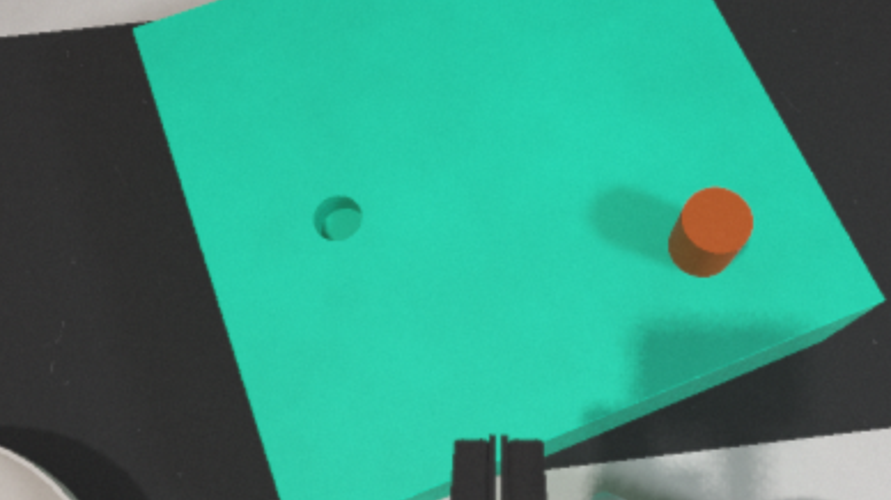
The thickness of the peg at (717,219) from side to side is 0.023 m.
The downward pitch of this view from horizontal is 69°.
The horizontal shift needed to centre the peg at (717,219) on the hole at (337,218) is 0.130 m.
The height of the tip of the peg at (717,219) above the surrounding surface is 0.025 m.
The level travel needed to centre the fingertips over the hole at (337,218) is 0.119 m.
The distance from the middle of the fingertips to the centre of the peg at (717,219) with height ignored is 0.113 m.
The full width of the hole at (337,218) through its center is 0.018 m.
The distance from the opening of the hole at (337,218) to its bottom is 0.012 m.
